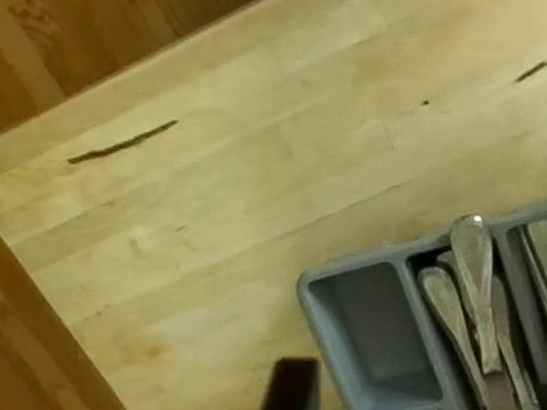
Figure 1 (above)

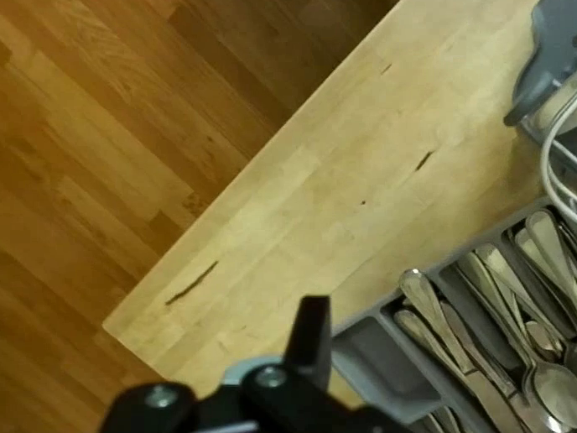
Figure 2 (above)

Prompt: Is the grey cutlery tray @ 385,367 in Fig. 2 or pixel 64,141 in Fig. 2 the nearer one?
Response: The grey cutlery tray @ 385,367 in Fig. 2 sits closer.

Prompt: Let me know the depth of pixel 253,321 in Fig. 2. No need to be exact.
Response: Looks like 63 cm.

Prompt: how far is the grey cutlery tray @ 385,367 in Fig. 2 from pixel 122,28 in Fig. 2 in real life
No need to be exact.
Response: I get 123 cm.

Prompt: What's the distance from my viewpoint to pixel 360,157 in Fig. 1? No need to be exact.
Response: 60 cm from the camera.

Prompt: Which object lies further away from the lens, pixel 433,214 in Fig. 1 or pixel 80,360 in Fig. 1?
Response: Pixel 80,360 in Fig. 1 is deeper.

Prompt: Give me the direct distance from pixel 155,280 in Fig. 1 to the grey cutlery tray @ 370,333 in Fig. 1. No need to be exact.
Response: Best guess: 16 cm.

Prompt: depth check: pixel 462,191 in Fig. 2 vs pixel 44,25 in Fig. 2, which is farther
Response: I'd go with pixel 44,25 in Fig. 2.

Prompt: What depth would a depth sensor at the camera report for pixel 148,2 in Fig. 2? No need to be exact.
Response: 152 cm from the camera.

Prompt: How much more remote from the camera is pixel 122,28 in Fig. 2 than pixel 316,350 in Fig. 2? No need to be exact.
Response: About 143 cm further away.

